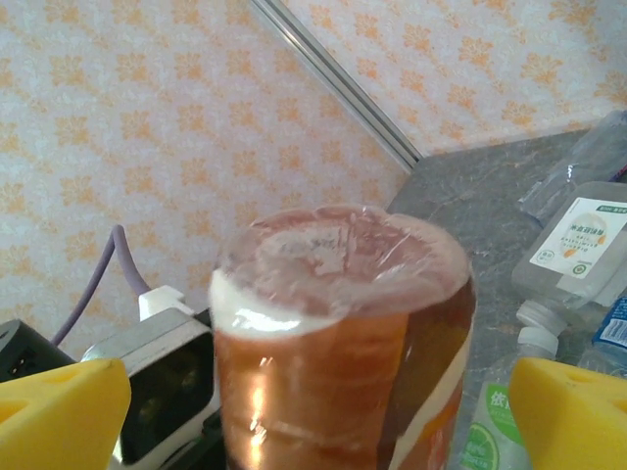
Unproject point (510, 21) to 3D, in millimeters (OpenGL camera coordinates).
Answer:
(246, 268, -483)

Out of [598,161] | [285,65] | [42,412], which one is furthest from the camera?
[285,65]

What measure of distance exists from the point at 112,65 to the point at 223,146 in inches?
8.56

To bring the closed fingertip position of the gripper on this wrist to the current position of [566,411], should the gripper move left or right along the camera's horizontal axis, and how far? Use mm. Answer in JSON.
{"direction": "right", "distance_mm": 48}

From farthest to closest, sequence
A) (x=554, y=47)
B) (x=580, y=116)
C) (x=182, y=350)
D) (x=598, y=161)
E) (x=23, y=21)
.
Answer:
1. (x=23, y=21)
2. (x=580, y=116)
3. (x=554, y=47)
4. (x=598, y=161)
5. (x=182, y=350)

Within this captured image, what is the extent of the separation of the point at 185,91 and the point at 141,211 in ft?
0.735

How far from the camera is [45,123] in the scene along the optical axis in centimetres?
58.7

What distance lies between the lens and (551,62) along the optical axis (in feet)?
1.625

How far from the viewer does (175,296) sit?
16.7cm

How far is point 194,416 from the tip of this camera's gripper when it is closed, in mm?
98

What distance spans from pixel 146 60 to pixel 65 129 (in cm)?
17.5

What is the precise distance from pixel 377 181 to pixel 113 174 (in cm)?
52.1

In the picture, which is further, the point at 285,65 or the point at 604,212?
the point at 285,65

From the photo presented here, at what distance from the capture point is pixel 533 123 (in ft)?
1.943

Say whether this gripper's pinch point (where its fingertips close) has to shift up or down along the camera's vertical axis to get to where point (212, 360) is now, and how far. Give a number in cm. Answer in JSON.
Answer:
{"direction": "down", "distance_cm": 1.9}

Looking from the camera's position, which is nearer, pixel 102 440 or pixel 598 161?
pixel 102 440

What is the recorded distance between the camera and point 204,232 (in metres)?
0.699

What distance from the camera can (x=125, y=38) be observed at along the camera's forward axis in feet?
2.062

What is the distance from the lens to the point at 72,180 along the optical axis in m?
0.606

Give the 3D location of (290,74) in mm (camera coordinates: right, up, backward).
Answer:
(-53, 309, -751)

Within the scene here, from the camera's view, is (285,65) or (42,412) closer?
(42,412)

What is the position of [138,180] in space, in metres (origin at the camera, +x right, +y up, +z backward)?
(-0.304, 0.087, -0.648)

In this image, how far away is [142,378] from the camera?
0.130m

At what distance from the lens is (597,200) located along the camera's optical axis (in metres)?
0.374

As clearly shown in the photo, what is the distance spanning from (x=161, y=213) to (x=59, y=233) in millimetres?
155

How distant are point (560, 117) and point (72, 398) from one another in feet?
2.156

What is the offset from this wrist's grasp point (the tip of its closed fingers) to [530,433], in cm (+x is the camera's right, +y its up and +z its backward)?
(4.8, -1.1, 0.7)
